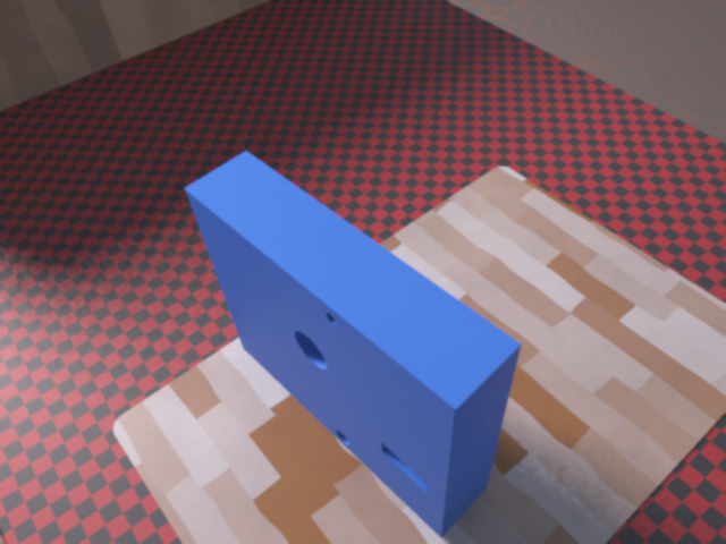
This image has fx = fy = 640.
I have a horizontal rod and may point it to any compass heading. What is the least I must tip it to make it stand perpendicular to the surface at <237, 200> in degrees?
90°
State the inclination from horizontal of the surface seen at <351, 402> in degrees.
90°
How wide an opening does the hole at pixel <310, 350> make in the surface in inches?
1.0 inches
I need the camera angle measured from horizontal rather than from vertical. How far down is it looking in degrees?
50°
